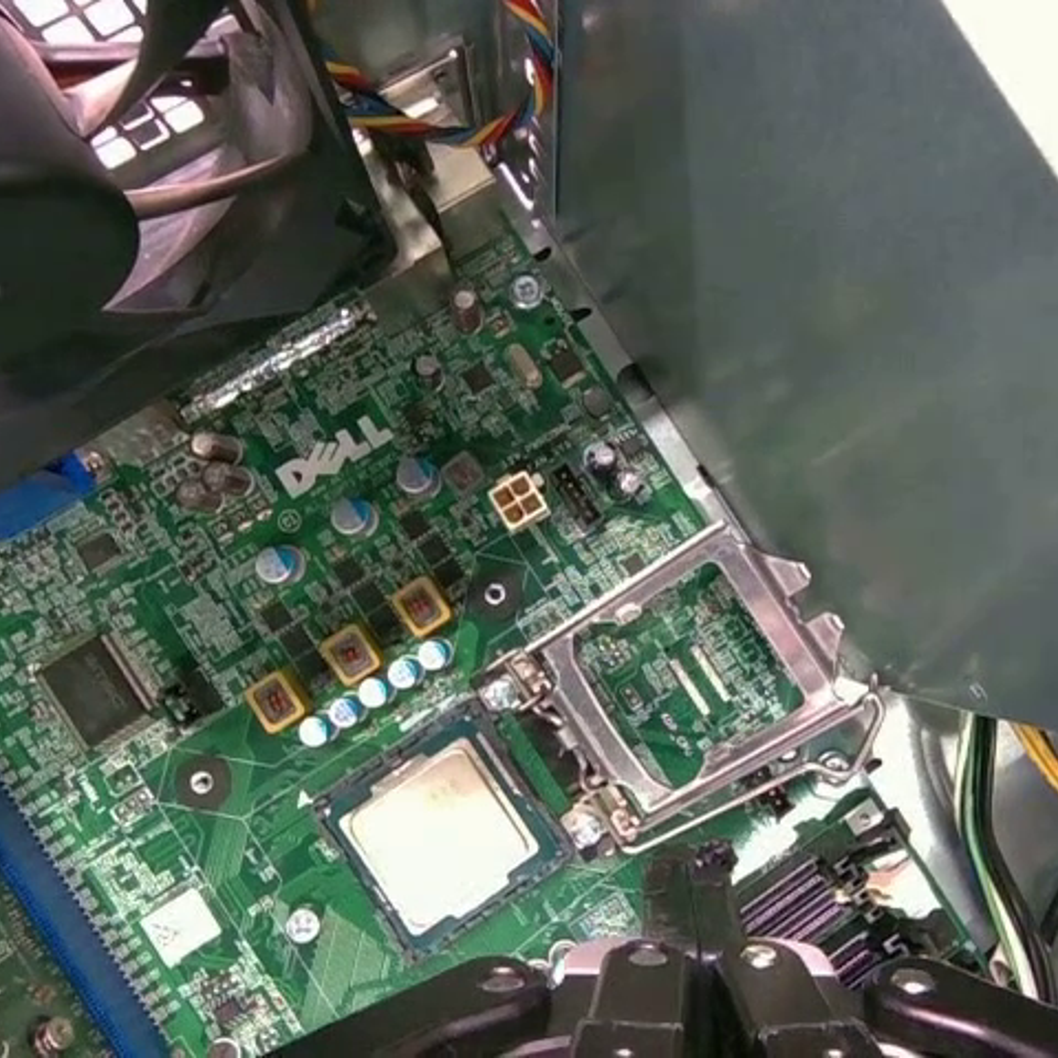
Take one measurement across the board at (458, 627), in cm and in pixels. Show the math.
Physical span ≈ 15.8 cm
Opposite edges: (63, 871), (682, 489)
Span in the image = sqrt((682 - 63)^2 + (871 - 489)^2) = 727 px
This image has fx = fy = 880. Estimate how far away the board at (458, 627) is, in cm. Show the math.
Depth = focal length * physical span / span in the image = 880 * 15.8 / 727 = 19.1 cm
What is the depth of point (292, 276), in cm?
14.0
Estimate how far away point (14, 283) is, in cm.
10.1
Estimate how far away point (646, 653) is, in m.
0.201
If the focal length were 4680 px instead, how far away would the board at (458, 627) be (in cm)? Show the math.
Depth = focal length * physical span / span in the image = 4680 * 15.8 / 727 = 101.7 cm
